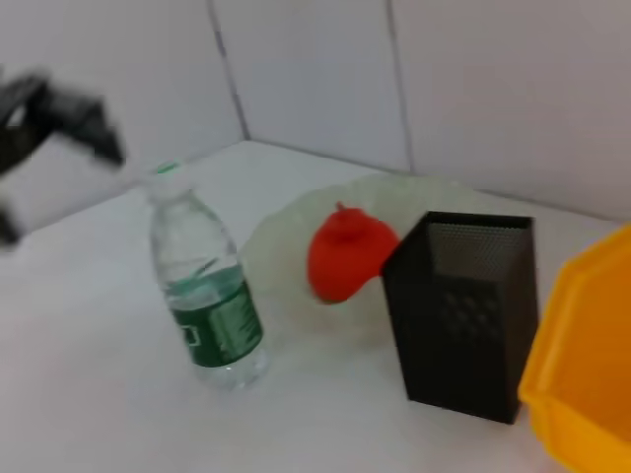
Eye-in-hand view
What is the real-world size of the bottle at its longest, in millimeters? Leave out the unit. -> 177
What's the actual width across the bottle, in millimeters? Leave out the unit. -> 57
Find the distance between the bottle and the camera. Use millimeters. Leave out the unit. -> 413
